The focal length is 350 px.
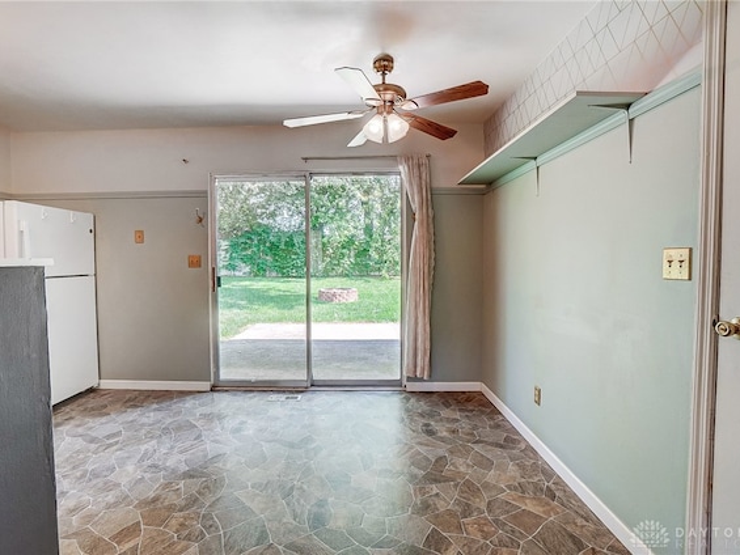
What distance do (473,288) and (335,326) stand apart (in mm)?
1439

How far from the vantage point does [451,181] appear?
339cm

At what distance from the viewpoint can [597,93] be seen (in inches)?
57.0

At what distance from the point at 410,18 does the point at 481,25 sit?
0.40m

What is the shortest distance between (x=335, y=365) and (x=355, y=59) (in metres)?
2.76

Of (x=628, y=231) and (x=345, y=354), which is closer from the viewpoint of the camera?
(x=628, y=231)

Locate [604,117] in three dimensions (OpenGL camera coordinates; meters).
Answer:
(1.10, 0.76, -1.69)

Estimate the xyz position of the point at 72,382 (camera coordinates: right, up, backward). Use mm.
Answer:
(-2762, -979, -3102)

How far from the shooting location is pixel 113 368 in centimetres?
345

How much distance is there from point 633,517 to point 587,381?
0.61 m

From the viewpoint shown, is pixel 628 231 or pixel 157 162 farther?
pixel 157 162

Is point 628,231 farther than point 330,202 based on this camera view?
No

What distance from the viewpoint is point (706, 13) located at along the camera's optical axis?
1.12 meters

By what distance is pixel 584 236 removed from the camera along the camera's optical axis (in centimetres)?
192

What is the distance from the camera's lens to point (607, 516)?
5.72ft

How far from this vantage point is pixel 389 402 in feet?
10.5

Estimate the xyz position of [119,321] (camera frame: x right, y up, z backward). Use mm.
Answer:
(-2561, -450, -3437)

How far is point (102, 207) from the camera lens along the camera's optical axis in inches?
133

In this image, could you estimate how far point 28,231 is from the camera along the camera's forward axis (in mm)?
2572

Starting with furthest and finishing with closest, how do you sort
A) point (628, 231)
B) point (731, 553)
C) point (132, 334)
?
point (132, 334), point (628, 231), point (731, 553)

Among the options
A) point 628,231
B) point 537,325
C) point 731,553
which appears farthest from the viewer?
point 537,325

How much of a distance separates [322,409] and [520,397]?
162cm

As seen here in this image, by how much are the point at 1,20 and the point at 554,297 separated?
3486 millimetres
